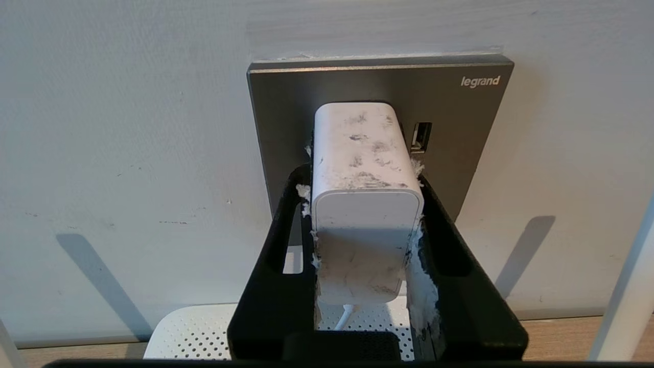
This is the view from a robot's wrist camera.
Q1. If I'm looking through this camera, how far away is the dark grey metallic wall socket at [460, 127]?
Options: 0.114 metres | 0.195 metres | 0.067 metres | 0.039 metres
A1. 0.114 metres

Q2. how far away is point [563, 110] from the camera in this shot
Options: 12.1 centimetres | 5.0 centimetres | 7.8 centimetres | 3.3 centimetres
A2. 12.1 centimetres

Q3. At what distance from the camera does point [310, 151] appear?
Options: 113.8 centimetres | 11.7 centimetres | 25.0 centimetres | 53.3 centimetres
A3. 11.7 centimetres

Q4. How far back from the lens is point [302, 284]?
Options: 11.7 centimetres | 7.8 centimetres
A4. 7.8 centimetres

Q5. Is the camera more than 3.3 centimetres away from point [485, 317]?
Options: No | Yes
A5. Yes

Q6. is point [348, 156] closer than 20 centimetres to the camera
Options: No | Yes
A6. Yes

